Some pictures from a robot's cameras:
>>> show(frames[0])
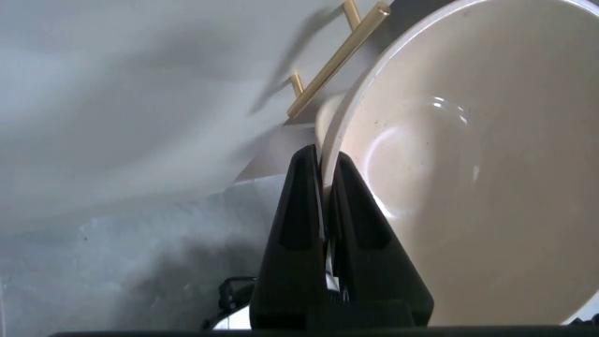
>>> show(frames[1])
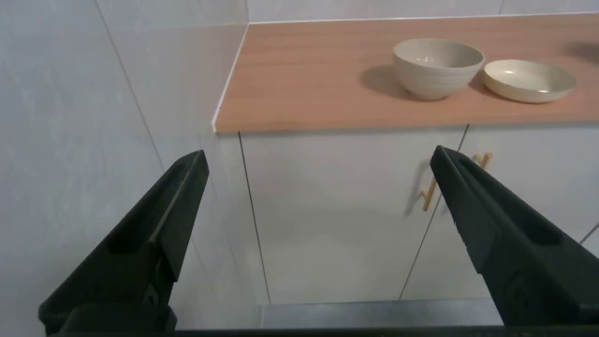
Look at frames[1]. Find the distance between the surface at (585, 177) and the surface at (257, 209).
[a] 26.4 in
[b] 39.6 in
a
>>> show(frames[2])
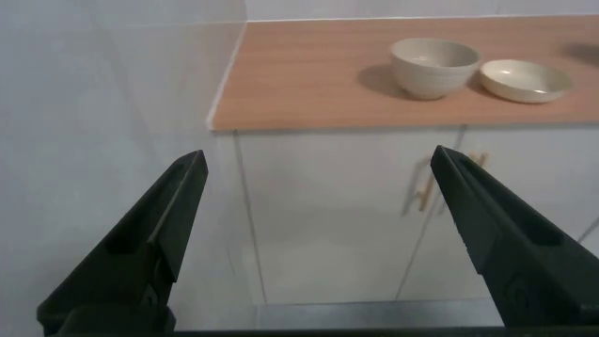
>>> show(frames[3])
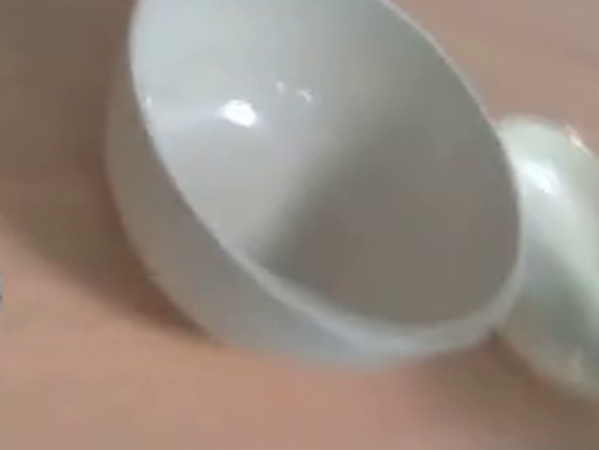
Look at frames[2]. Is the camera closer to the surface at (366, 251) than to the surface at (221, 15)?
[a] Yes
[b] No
b
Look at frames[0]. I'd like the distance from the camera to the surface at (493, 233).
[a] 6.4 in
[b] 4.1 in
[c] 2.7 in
a
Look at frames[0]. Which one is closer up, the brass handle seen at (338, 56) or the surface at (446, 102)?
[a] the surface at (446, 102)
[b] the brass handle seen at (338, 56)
a
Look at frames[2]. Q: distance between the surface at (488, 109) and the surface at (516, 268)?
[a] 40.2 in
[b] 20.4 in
b
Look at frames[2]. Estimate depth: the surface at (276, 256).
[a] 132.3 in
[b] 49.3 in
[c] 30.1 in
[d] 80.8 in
c
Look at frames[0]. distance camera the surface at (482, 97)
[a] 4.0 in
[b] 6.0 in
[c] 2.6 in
b
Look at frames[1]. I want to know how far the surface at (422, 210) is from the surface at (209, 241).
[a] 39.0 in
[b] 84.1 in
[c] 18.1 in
c
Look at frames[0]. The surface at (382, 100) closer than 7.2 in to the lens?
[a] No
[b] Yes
b
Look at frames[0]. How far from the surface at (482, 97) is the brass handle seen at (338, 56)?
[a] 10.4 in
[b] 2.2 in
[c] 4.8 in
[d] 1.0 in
c
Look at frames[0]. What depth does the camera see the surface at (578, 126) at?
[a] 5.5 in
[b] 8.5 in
a
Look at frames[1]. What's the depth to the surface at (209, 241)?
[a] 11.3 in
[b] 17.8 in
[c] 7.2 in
b
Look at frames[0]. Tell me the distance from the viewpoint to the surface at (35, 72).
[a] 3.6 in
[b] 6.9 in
b
